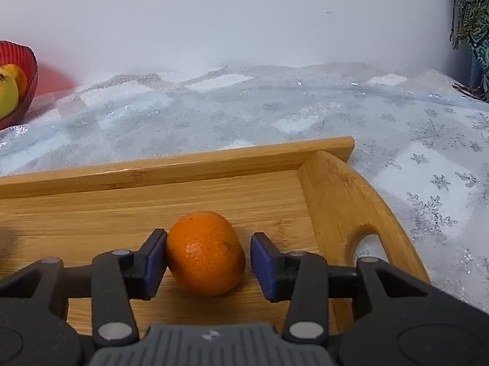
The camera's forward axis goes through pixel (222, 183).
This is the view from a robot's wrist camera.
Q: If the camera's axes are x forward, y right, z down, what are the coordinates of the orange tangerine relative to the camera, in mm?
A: (135, -3, 39)
